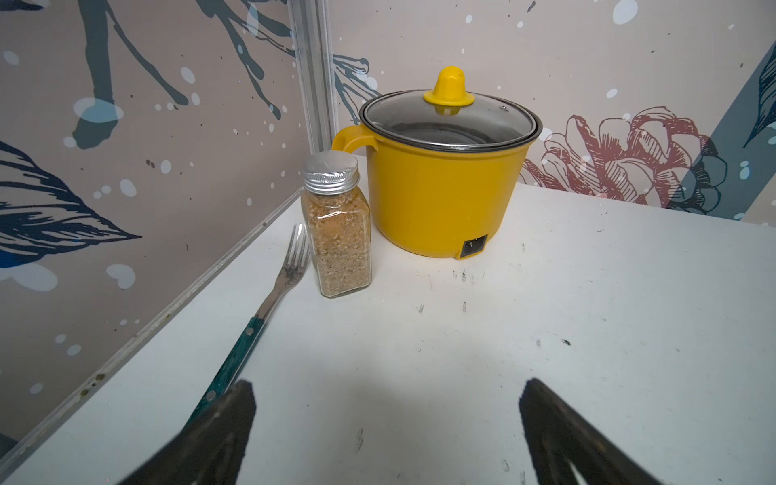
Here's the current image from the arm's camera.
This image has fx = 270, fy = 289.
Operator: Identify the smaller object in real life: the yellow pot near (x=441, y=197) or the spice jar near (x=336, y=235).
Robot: spice jar
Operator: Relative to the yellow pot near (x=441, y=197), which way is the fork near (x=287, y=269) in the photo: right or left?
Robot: left
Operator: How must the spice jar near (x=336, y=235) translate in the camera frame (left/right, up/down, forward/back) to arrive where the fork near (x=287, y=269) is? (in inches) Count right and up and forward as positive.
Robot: (-2.4, -1.3, +2.6)
